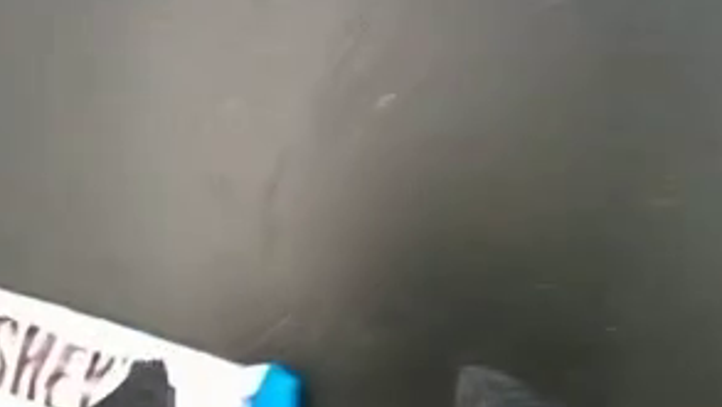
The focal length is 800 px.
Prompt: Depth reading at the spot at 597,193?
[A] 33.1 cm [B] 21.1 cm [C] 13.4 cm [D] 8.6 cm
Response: C

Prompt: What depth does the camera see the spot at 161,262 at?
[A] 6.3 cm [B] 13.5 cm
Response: B

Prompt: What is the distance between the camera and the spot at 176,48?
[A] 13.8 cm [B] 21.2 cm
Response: A

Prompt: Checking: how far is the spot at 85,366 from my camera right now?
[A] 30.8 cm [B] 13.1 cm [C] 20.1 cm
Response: B

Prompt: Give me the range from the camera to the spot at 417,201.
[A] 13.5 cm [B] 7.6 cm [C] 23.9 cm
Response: A

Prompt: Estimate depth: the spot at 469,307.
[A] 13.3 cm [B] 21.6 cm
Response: A

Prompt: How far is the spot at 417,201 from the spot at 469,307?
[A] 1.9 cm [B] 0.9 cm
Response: A

